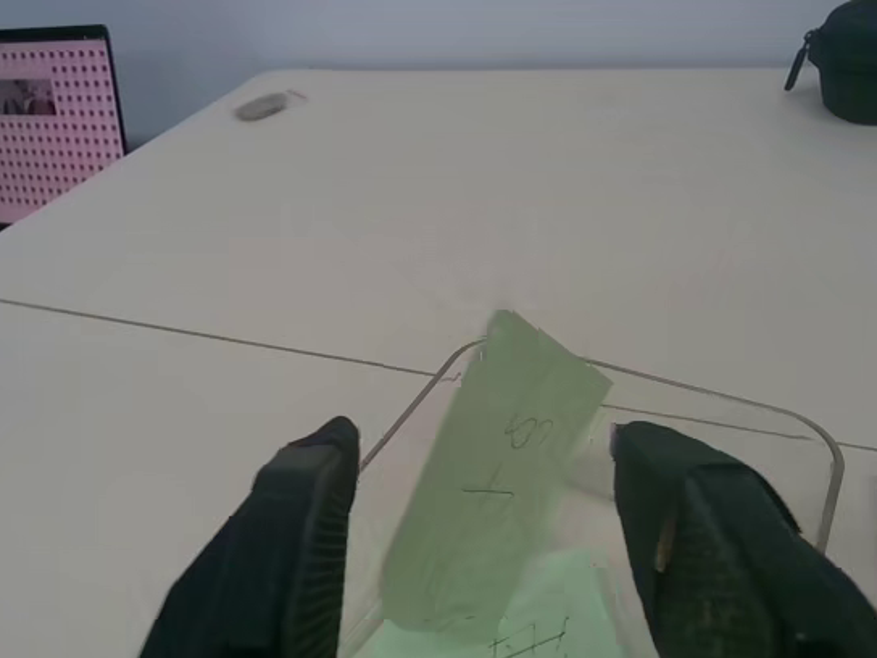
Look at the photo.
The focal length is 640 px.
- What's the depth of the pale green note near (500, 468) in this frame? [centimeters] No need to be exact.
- From the viewpoint of this photo, the pale green note near (500, 468) is 17 centimeters away.
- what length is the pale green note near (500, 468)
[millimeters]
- A ruler laid along the pale green note near (500, 468) would read about 84 millimeters.
